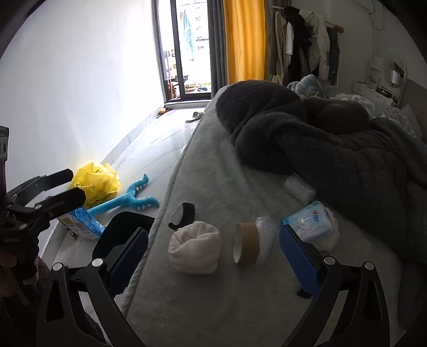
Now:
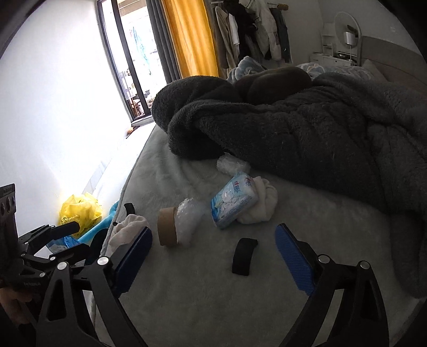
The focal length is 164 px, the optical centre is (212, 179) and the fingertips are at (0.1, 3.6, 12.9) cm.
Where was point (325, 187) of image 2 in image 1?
[368, 228]
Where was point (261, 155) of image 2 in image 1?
[330, 187]
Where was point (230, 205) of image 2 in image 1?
[308, 233]
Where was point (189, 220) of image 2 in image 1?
[269, 241]
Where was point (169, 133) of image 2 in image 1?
[243, 135]
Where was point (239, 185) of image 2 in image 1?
[318, 215]
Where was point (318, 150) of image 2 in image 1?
[374, 195]
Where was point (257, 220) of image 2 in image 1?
[322, 249]
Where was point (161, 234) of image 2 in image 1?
[244, 253]
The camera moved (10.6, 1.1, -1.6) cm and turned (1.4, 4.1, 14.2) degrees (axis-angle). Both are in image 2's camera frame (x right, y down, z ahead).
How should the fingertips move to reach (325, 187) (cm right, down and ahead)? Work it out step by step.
Same point in image 1: (368, 228)
Lens distortion: too large to triangulate
Depth ≈ 22.9 cm
Right of the camera ≈ 19.0 cm
Down from the camera ≈ 1.3 cm
Offset = (right, down, depth) - fingertips = (19.0, 1.3, 22.9) - (0.1, 3.6, 12.9) = (18.9, -2.3, 10.0) cm
Between the fingers? no
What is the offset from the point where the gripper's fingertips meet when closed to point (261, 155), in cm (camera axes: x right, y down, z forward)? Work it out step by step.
Same point in image 1: (330, 187)
Lens distortion: too large to triangulate
Depth ≈ 26.4 cm
Right of the camera ≈ 8.0 cm
Down from the camera ≈ -4.1 cm
Offset = (right, down, depth) - fingertips = (8.0, -4.1, 26.4) - (0.1, 3.6, 12.9) = (7.9, -7.7, 13.5) cm
Between the fingers? no
